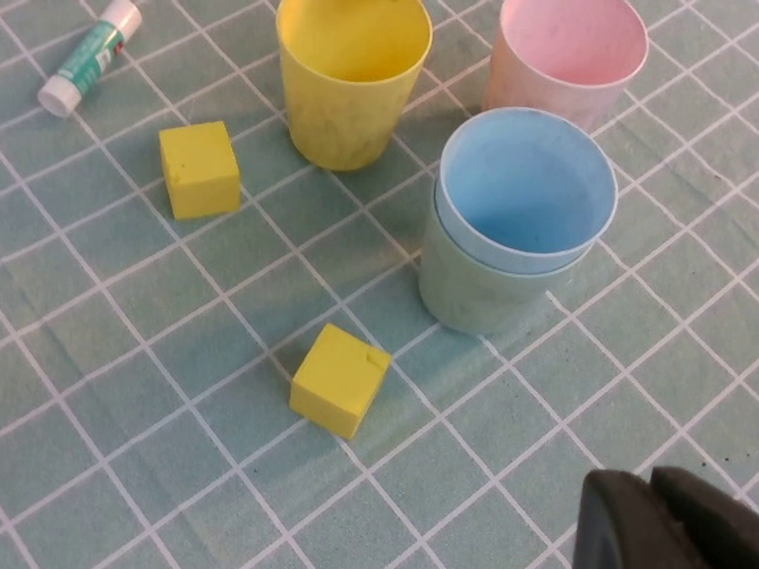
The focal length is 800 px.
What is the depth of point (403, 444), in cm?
39.6
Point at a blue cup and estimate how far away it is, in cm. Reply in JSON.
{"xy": [524, 192], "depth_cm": 39.4}
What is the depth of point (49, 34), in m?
0.488
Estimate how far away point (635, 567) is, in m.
0.088
